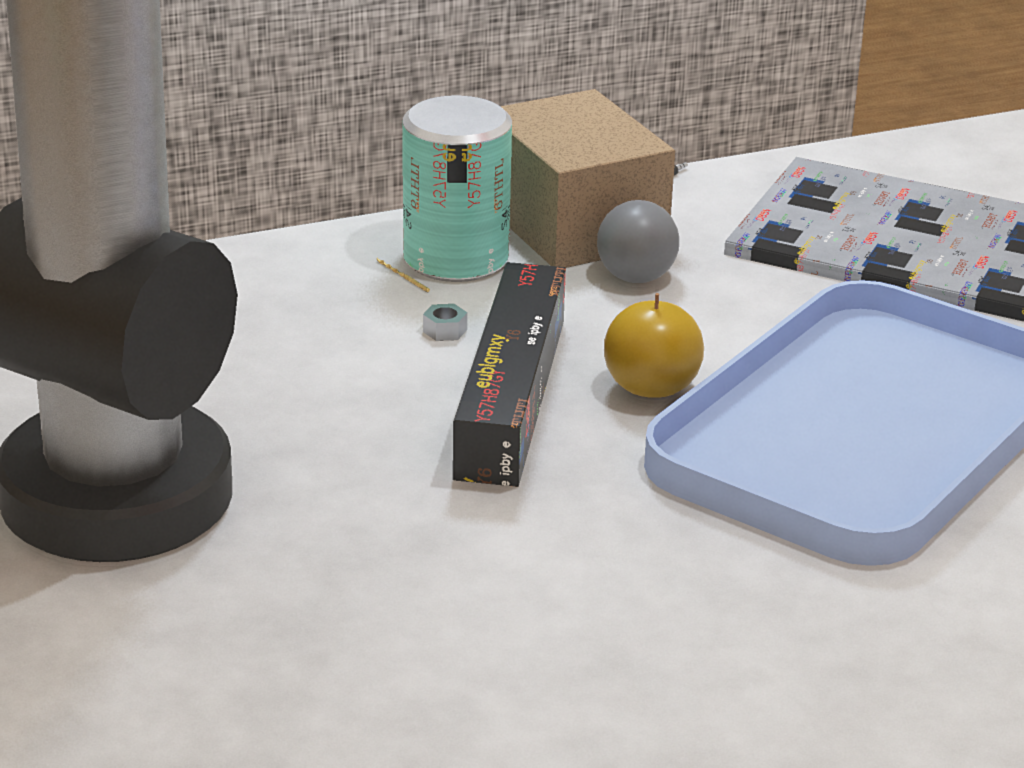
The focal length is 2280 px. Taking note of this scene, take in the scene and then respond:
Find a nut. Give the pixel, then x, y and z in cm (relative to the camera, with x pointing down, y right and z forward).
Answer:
(444,322), at (-4.0, -4.4, 149.1)

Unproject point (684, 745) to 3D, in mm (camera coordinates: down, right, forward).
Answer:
(182, 87, 1149)

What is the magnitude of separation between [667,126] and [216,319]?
0.932m

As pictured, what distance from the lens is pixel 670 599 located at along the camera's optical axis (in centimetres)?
125.6

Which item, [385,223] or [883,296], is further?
[385,223]

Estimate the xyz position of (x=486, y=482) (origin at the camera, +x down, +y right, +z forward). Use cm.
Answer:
(5.8, -1.5, 135.0)

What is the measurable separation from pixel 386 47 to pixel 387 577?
31.78 inches

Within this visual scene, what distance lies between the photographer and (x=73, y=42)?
3.760 feet

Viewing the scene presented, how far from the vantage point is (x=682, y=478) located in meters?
1.336

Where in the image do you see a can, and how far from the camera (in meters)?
(456, 188), 1.528 meters

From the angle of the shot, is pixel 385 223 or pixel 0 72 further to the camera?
pixel 0 72

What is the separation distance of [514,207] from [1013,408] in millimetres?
393

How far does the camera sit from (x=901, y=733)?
116.1cm

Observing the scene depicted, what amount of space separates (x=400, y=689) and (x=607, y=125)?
56.6 centimetres

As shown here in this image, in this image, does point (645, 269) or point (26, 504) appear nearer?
point (26, 504)

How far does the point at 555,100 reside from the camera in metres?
1.652

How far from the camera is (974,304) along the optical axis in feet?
5.077

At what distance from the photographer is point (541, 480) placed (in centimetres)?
135.6

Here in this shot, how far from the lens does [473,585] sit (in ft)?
4.144
